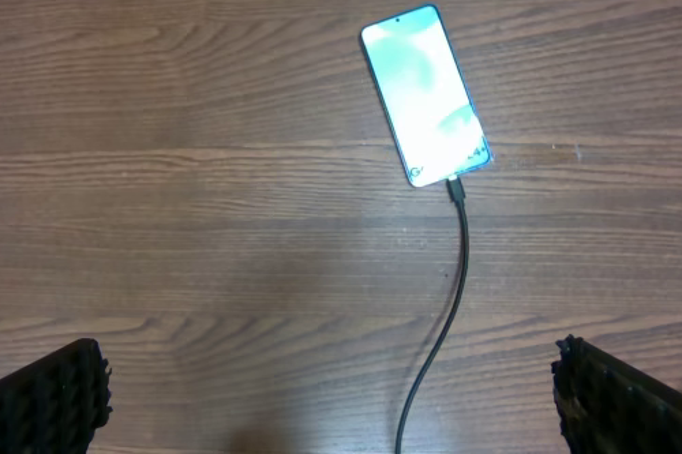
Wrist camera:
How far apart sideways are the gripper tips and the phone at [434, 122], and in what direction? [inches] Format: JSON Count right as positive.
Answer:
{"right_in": 4.1}
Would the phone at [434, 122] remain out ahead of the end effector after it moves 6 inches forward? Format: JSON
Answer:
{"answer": true}
